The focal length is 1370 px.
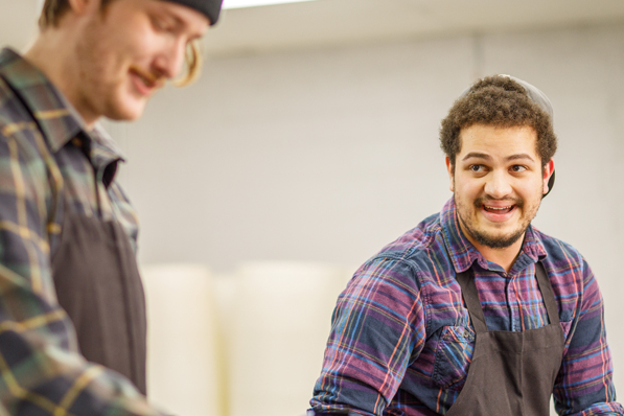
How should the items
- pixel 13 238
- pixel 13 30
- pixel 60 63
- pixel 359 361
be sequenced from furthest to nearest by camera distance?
pixel 13 30, pixel 359 361, pixel 60 63, pixel 13 238

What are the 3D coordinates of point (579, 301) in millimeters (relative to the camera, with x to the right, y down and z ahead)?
(531, 187, 2777)

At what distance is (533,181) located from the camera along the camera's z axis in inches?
104

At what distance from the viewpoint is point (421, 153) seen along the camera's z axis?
7233 mm

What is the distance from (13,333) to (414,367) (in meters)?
1.35

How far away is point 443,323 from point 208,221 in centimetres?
518

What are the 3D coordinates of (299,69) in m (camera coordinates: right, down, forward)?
(-0.07, -0.75, 7.50)

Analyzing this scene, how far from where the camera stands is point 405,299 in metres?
2.50

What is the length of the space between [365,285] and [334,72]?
16.4 feet

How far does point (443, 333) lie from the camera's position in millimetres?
2557

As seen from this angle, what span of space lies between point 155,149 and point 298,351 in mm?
2028

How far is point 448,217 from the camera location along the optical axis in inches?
104

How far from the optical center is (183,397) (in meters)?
6.18

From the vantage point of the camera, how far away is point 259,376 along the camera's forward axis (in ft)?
20.2

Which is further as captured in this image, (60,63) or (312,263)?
(312,263)

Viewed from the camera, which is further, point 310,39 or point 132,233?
point 310,39

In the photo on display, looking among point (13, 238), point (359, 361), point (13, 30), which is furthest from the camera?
point (13, 30)

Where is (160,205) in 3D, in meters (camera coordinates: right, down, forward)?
(-0.86, -0.02, 7.73)

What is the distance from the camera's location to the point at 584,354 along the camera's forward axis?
9.16ft

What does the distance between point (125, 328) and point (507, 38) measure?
5.73m

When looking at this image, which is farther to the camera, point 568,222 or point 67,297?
point 568,222

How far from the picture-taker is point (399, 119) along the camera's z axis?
7.29 m

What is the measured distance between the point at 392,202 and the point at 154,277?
1.51 m
